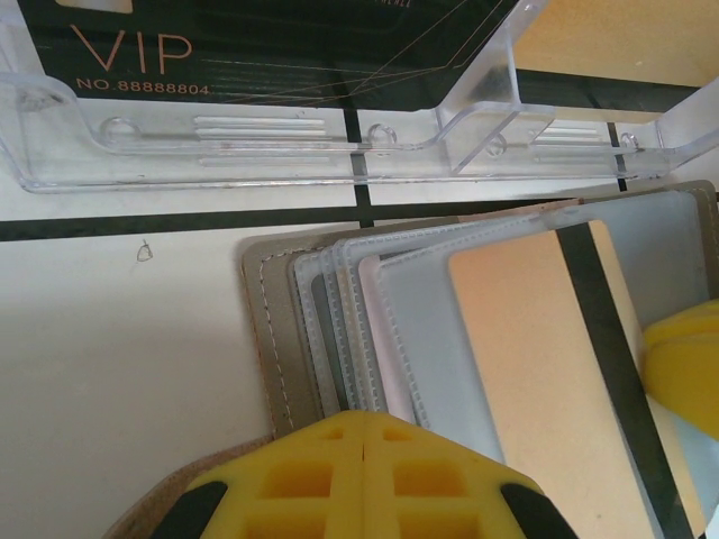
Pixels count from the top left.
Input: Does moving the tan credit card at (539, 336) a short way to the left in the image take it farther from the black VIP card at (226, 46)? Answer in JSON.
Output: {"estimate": "no"}
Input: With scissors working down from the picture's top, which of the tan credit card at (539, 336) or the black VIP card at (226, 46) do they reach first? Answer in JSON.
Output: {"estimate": "the black VIP card"}
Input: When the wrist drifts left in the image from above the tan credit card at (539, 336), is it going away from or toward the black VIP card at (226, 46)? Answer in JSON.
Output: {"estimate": "toward"}
